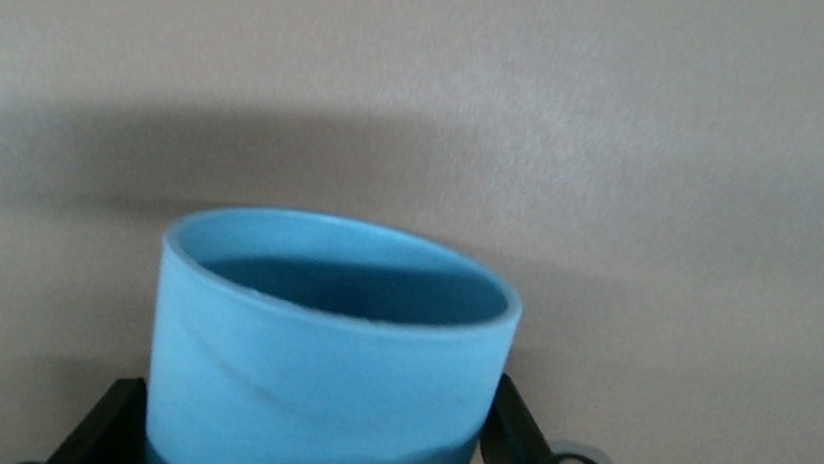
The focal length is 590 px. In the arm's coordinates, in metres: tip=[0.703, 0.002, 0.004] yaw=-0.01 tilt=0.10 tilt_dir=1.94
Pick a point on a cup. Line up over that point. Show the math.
Cup: pixel (327, 379)
Where the gripper would land: (315, 388)
Error right in the image ≈ 0.009 m
Error up in the image ≈ 0.027 m
Image right, in the arm's axes = (cos(yaw), sin(yaw)) = (cos(-0.01), sin(-0.01)) = (1.000, -0.010)
Image up, in the arm's axes = (-sin(yaw), cos(yaw)) = (0.010, 1.000)
Move = error right * image right + error up * image up = 0.009 * (1.000, -0.010) + 0.027 * (0.010, 1.000) = (0.009, 0.027) m
New position = tip + move = (0.703, 0.002) + (0.009, 0.027) = (0.712, 0.029) m
Length of the move = sqrt(0.009^2 + 0.027^2) = 0.028 m
Lined up already (within 0.02 m)? 0.028 >= 0.02, so no
